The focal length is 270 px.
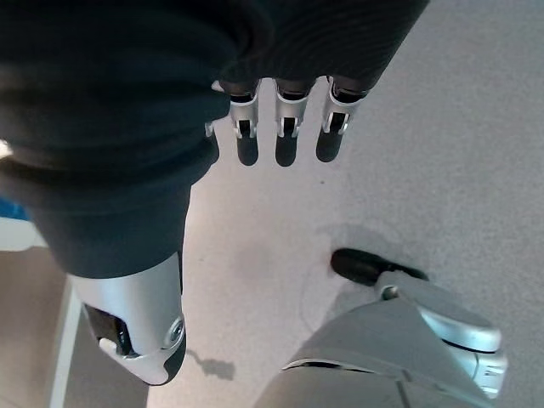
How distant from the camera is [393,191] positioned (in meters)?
0.572

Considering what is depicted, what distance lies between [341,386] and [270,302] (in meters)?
0.500

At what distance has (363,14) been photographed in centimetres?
6.8

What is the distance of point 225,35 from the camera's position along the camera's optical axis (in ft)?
0.198

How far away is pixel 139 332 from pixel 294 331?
0.580 metres

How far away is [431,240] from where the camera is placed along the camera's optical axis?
21.23 inches

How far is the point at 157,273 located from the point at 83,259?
2.2 centimetres

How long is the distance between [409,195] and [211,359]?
609 mm

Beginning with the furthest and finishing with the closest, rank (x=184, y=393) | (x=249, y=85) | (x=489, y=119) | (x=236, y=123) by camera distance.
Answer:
1. (x=184, y=393)
2. (x=489, y=119)
3. (x=236, y=123)
4. (x=249, y=85)

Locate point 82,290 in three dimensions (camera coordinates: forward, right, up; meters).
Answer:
(0.088, -0.058, -0.024)

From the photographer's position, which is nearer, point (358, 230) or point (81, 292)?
point (81, 292)

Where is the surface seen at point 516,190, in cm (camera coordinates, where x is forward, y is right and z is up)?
(50.2, 48.2, 4.9)

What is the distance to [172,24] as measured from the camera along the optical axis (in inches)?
2.00

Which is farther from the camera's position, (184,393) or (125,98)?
(184,393)

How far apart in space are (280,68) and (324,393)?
17.1cm

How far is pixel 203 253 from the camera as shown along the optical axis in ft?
2.373

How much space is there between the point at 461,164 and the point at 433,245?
0.558ft

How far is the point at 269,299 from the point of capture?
0.650 m

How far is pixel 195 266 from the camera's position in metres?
0.728

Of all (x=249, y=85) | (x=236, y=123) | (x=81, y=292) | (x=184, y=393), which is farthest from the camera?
(x=184, y=393)

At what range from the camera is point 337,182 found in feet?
2.012

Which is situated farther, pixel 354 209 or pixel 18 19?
pixel 354 209

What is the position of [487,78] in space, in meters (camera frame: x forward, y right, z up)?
(0.537, 0.459, 0.278)
